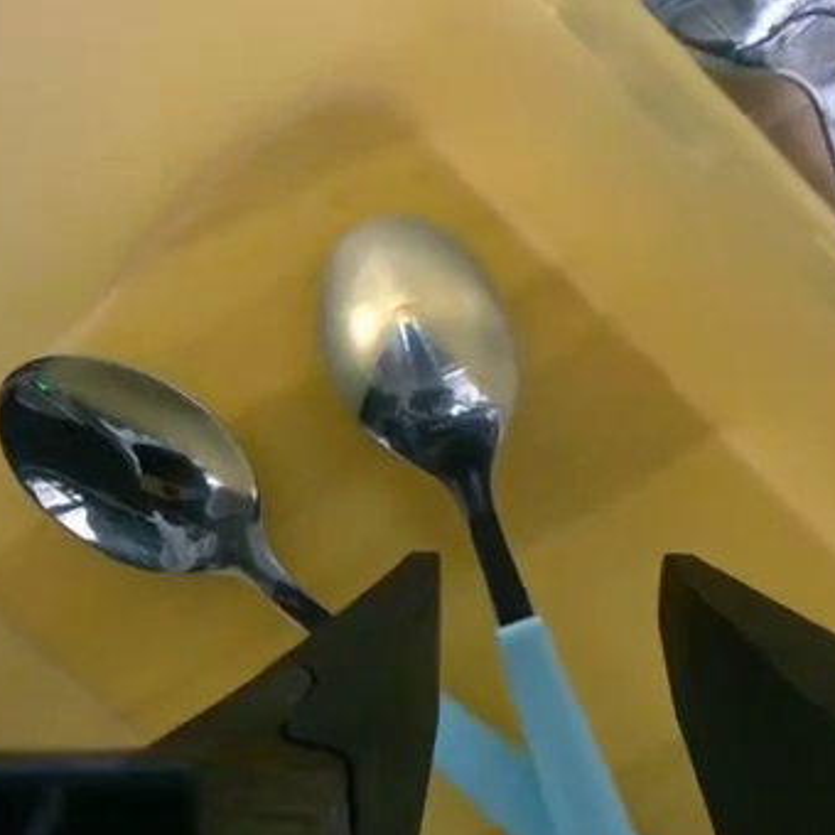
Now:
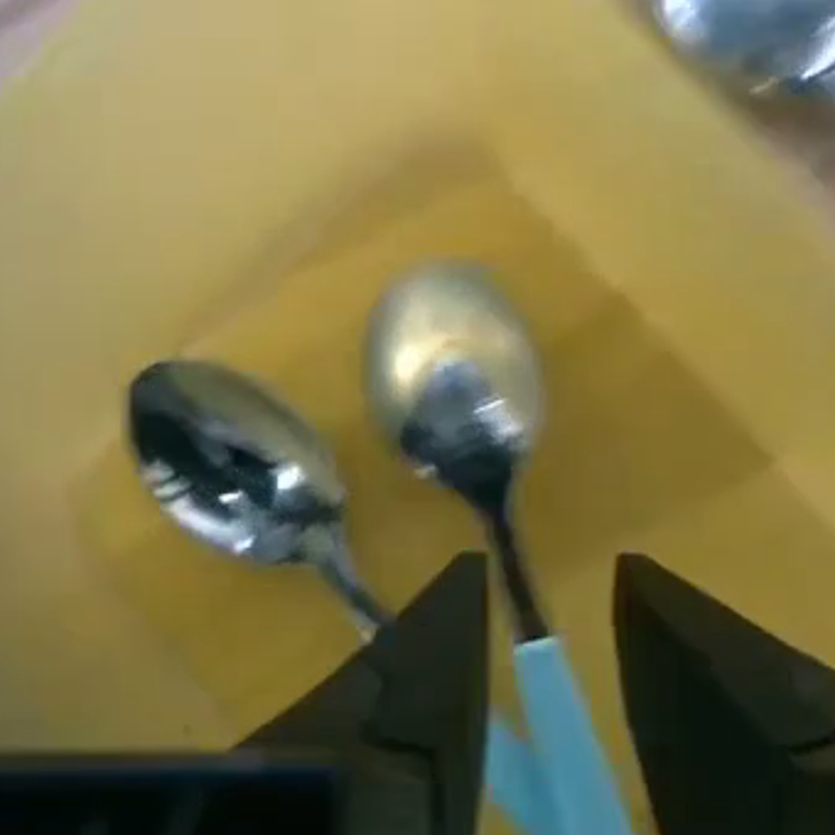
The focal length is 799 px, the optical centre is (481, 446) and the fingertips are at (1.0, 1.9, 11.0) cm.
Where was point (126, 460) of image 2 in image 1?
[1, 465]
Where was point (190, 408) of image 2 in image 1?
[77, 410]
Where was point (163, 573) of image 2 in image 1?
[53, 586]
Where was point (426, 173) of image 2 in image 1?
[336, 129]
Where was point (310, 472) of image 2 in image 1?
[220, 469]
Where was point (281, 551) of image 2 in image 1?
[192, 558]
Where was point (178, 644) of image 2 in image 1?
[70, 657]
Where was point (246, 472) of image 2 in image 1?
[147, 475]
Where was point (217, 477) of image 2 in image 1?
[114, 483]
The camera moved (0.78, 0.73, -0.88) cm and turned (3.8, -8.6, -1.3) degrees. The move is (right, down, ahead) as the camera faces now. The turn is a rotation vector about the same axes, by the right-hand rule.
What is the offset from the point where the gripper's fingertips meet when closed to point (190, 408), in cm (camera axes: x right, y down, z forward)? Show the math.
In image 1: (77, 410)
Lens distortion: small
With the camera's turn undone = (77, 410) rotated by (-3.8, 8.6, 1.3) degrees = (219, 456)
Disparity in y = 456 − 408 = 48 px
Pixels from centre = 456 − 446 = 10 px
Depth = (focal length × move down − pixels from centre × move ahead) / disparity = (799 × 0.73 − 10 × (-0.88)) / 48 = (583.27 − (-8.8)) / 48 = 592.07 / 48 = 12.3 cm
Right of the camera = (x − centre x) × depth / focal length = (190 − 481) × 12.3 / 799 = -4.5 cm
Down from the camera = (y − centre y) × depth / focal length = (408 − 446) × 12.3 / 799 = -0.6 cm
From the fingertips = (right, down, depth) − fingertips = (-4.5, -0.6, 12.3) − (1.0, 1.9, 11.0) = (-5.5, -2.5, 1.3) cm
Is that point where the fingertips would close? no
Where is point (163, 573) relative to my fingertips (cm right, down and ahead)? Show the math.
In image 1: (53, 586)
Lens distortion: small
With the camera's turn undone = (53, 586) rotated by (-3.8, 8.6, 1.3) degrees = (189, 622)
Disparity in y = 622 − 573 = 49 px
Pixels from centre = 622 − 446 = 176 px
Depth = (focal length × move down − pixels from centre × move ahead) / disparity = (799 × 0.73 − 176 × (-0.88)) / 49 = (583.27 − (-154.88)) / 49 = 738.15 / 49 = 15.1 cm
Right of the camera = (x − centre x) × depth / focal length = (163 − 481) × 15.1 / 799 = -6.0 cm
Down from the camera = (y − centre y) × depth / focal length = (573 − 446) × 15.1 / 799 = 2.4 cm
From the fingertips = (right, down, depth) − fingertips = (-6.0, 2.4, 15.1) − (1.0, 1.9, 11.0) = (-7.0, 0.5, 4.1) cm
Is that point where the fingertips would close? no
